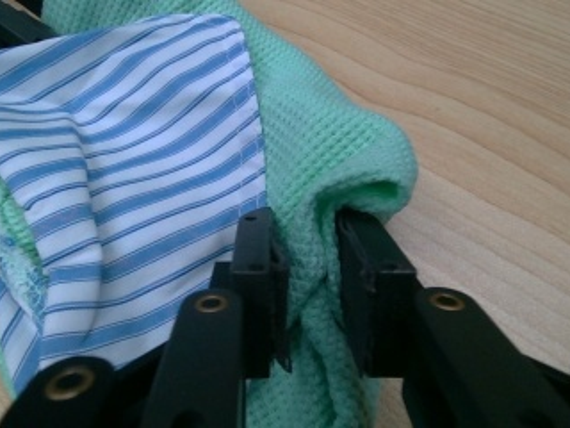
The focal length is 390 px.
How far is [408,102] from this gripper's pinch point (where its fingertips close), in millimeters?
70

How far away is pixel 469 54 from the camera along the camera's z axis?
0.502 feet

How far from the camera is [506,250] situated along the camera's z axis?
11.6cm

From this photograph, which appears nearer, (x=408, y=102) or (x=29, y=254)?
(x=29, y=254)

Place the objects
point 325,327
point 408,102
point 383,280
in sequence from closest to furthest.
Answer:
point 383,280 → point 325,327 → point 408,102

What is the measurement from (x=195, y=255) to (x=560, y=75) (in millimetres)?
147

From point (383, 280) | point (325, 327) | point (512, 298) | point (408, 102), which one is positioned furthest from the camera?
point (408, 102)

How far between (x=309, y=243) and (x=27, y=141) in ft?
0.263

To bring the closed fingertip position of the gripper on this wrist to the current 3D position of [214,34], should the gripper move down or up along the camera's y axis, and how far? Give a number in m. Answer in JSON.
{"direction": "up", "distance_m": 0.064}

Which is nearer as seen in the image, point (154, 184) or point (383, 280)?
point (383, 280)

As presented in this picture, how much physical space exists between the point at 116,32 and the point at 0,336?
3.59 inches

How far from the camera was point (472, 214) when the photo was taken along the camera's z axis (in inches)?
4.78

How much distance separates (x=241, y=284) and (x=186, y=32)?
0.292 feet

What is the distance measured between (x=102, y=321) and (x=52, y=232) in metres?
0.025

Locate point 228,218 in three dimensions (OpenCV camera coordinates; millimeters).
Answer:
(-15, 1, 103)

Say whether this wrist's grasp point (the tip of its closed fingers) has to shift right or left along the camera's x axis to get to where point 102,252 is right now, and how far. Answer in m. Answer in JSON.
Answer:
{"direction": "left", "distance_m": 0.051}

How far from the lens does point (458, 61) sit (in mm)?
151

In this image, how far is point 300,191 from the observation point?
0.094 meters

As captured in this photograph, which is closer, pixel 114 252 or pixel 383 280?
pixel 383 280

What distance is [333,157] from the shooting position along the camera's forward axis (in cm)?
9.3

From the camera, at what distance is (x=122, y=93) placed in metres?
0.118

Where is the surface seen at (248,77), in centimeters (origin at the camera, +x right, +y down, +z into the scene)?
(-1.1, -4.0, 11.3)

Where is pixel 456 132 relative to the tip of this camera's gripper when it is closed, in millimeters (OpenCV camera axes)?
(54, -37, 23)

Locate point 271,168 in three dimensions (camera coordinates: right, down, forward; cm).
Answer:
(-0.4, -1.2, 10.3)

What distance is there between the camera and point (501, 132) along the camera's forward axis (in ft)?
0.443

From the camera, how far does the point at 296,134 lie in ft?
0.325

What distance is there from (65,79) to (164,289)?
2.93 inches
